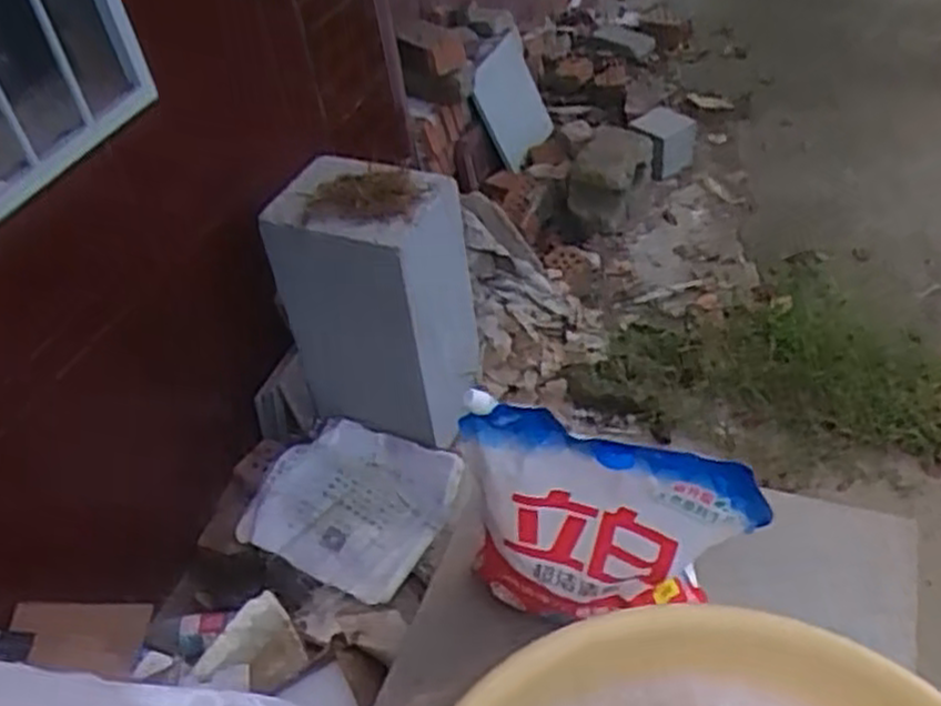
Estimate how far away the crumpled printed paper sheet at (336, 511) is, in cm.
177.6
